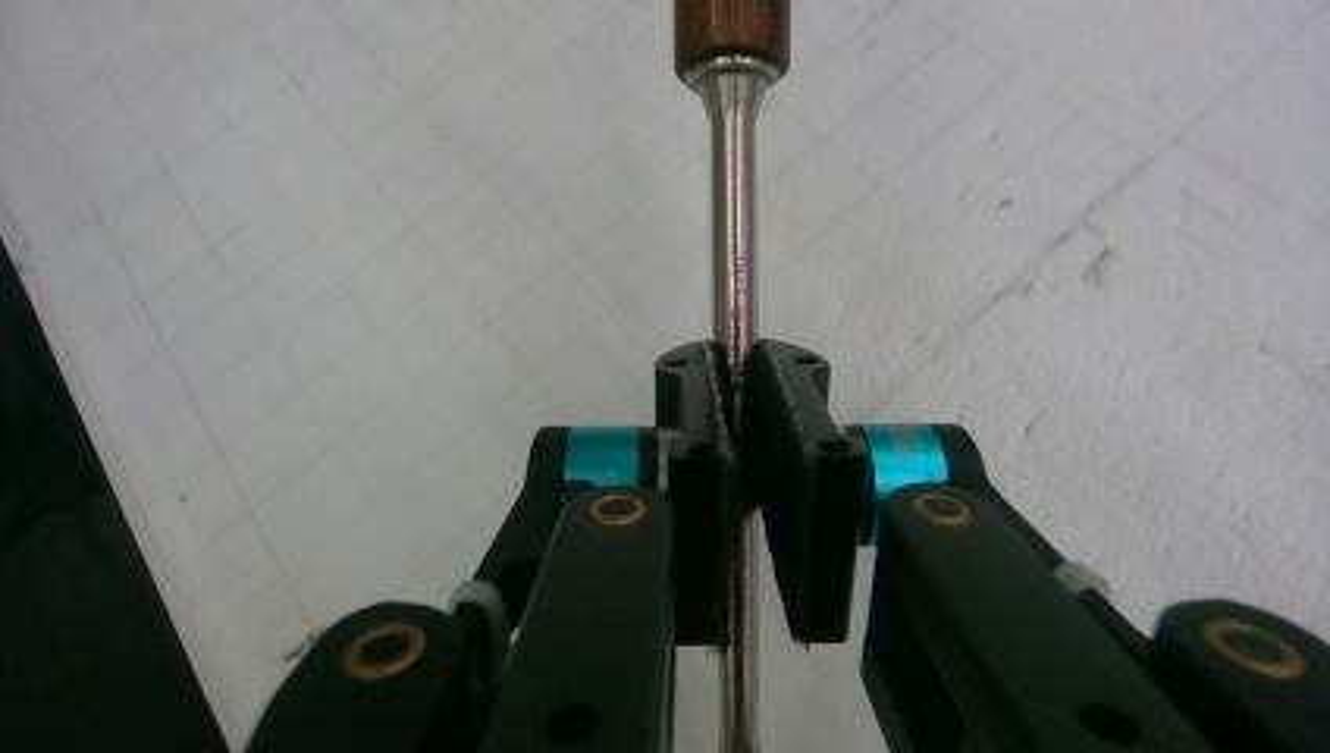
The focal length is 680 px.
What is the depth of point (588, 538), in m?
0.06
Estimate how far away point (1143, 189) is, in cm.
15.6
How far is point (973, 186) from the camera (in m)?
0.16
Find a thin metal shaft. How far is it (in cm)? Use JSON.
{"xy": [729, 205], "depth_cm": 9.2}
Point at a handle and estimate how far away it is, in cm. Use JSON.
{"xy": [729, 36], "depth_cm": 8.7}
